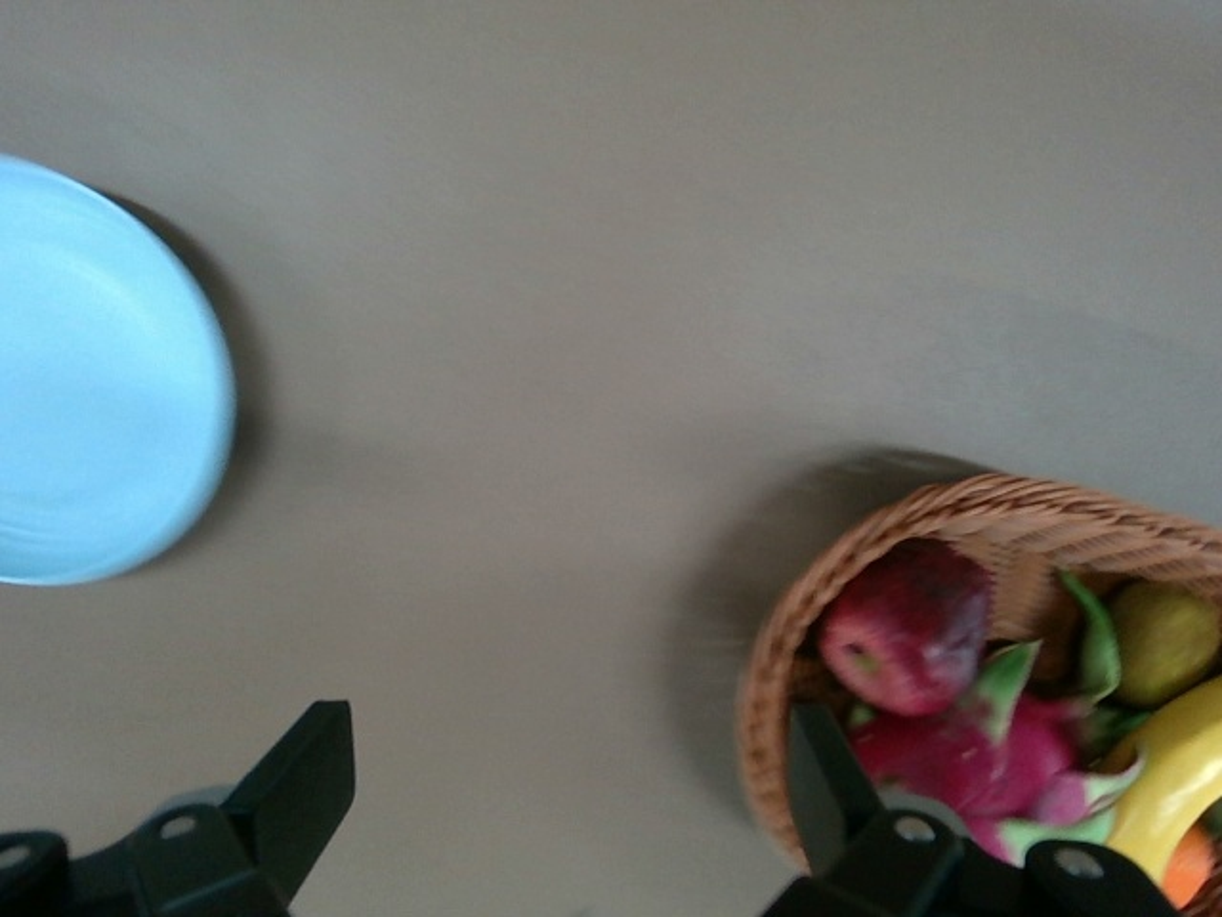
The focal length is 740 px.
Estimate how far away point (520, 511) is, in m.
0.394
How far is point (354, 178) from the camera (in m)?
0.357
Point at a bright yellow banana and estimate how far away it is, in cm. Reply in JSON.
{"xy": [1179, 788], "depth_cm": 35.5}
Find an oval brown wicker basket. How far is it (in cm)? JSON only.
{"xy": [955, 512], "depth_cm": 34.2}
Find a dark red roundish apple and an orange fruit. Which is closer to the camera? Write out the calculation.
Dark red roundish apple: at (902, 627), depth: about 33.3 cm
Orange fruit: at (1188, 870), depth: about 38.2 cm
Compare the depths: 33.3 < 38.2
Closer to the camera: dark red roundish apple
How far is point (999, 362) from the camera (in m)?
0.397
